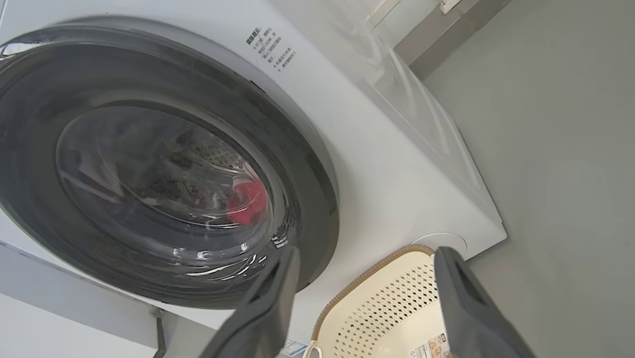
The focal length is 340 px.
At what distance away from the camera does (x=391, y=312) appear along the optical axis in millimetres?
619

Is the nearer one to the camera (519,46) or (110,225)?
(110,225)

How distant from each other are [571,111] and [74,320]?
207.5 centimetres

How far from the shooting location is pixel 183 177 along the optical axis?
23.42 inches

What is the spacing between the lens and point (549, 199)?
52.8cm

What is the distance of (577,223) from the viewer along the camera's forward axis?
46.8 cm

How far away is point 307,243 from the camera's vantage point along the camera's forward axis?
49.0 cm

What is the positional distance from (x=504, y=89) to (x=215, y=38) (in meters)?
0.675

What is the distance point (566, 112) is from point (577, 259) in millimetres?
302

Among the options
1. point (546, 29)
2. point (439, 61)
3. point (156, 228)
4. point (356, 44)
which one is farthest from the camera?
point (439, 61)

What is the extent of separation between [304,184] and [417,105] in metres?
0.273

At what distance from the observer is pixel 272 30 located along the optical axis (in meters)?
0.363

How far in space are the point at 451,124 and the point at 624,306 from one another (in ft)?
1.529

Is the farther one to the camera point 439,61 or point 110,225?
point 439,61

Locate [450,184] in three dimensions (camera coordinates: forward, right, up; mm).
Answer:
(468, 187, -8)

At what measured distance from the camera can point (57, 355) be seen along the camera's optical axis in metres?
1.644

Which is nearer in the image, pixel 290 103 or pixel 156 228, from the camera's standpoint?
pixel 290 103

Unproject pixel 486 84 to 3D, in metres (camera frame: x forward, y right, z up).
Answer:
(0.837, 0.423, 0.237)

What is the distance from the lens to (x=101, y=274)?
0.586m

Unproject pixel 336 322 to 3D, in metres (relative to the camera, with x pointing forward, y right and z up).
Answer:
(0.617, 0.035, -0.265)

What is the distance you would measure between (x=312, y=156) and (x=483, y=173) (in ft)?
1.464

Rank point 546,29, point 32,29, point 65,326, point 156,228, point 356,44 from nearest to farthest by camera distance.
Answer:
point 32,29 → point 356,44 → point 156,228 → point 546,29 → point 65,326

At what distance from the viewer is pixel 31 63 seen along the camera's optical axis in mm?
350
